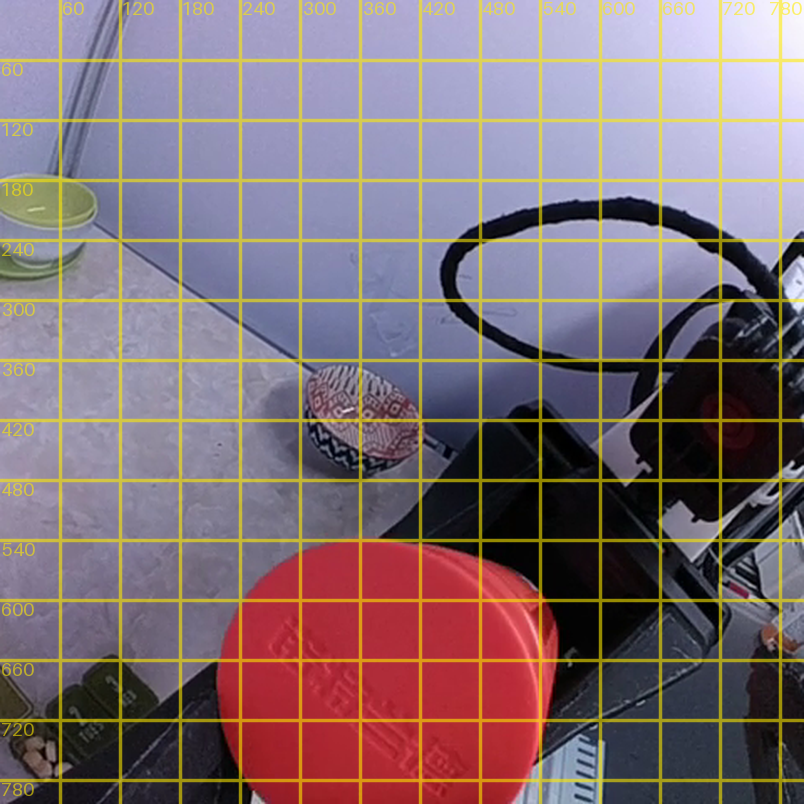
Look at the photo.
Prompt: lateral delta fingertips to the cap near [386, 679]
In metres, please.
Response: left: 0.016m

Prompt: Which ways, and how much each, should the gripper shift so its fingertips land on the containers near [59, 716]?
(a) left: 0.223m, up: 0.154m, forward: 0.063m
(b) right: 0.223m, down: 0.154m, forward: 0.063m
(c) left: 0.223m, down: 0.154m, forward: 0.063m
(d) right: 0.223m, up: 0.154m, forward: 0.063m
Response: (c) left: 0.223m, down: 0.154m, forward: 0.063m

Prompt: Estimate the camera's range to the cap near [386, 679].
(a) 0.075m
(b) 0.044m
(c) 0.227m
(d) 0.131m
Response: (a) 0.075m

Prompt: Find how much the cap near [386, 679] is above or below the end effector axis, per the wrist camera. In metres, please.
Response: up: 0.019m

